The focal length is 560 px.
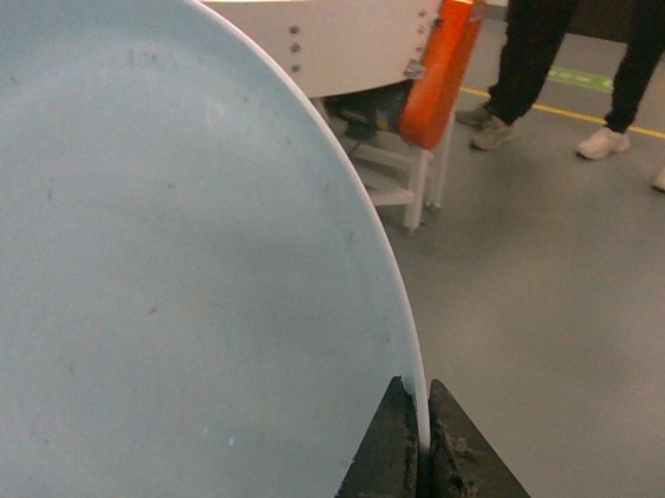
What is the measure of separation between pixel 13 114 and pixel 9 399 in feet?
0.240

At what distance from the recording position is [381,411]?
8.5 centimetres

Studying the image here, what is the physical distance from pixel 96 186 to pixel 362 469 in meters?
0.097

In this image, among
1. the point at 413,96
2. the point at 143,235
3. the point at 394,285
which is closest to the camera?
the point at 394,285

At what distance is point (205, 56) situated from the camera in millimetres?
115

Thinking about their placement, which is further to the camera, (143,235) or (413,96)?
(413,96)

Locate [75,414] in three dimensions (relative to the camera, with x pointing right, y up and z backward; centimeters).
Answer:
(-6.3, -4.1, -13.8)

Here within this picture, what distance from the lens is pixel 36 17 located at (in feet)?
0.430

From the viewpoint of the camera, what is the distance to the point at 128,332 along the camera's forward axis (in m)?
0.131

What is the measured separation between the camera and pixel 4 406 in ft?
0.483

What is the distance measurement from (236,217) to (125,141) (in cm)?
3.5

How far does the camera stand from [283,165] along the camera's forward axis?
0.109 meters

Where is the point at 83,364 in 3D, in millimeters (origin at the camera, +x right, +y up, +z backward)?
(-60, -28, -137)

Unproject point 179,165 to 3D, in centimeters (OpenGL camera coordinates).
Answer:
(-3.3, 1.8, -12.4)

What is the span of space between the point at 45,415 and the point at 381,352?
0.315ft

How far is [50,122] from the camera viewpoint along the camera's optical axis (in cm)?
14.1

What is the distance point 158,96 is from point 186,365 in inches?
2.35

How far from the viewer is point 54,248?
141 mm

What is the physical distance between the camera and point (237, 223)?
118 millimetres

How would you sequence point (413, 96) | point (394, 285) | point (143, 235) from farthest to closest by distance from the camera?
1. point (413, 96)
2. point (143, 235)
3. point (394, 285)

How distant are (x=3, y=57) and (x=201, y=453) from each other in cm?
10.6

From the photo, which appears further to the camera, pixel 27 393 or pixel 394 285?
pixel 27 393

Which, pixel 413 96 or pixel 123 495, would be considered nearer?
pixel 123 495
